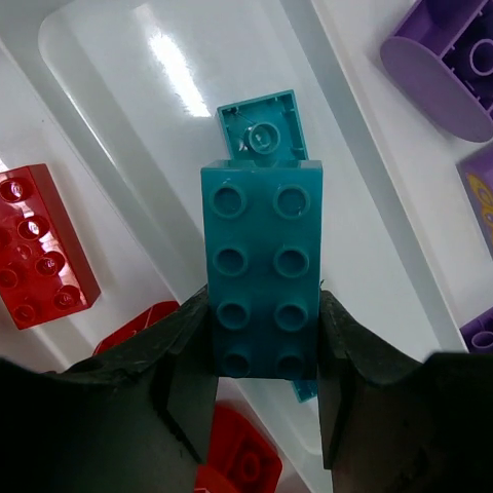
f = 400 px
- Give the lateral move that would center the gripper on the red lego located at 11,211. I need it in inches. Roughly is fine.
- left by 4 in
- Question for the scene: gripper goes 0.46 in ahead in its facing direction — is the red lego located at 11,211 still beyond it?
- yep
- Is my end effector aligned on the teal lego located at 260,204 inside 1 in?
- nope
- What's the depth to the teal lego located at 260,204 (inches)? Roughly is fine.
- 5 in
